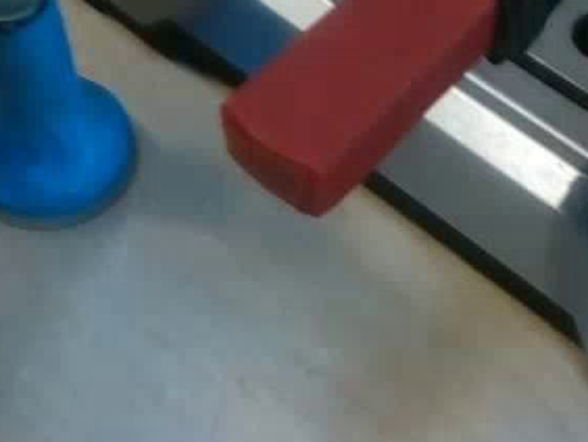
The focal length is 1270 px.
### The surface at x=526, y=84: less than 50 centimetres from camera?
yes

### Depth reading at the surface at x=80, y=163 (cm)?
36.3

### Give me the range from the camera to the surface at x=497, y=407. Measure in cm.
33.8

### Looking at this photo, is the surface at x=297, y=71 or the surface at x=7, y=332 farther from where the picture was taken?
surface at x=7, y=332

### Find the distance between the surface at x=40, y=30 and the camera. Measure in cm.
32.9

### Range to the surface at x=539, y=265 (cm)?
32.3

